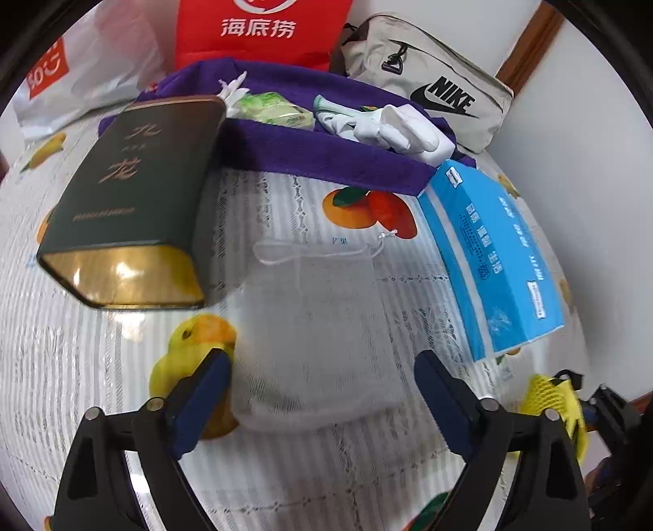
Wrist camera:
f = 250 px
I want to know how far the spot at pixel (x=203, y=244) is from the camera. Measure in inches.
I'd estimate 3.9 in.
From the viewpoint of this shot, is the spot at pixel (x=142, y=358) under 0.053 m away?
no
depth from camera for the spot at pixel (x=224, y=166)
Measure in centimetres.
Maybe 16.6 cm.
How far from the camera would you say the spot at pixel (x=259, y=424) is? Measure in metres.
The camera is 0.103 m from the spot at pixel (x=259, y=424).
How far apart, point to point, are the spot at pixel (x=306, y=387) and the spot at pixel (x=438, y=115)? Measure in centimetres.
It comes to 43.0 cm.
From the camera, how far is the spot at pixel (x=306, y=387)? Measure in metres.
Looks like 0.118 m.
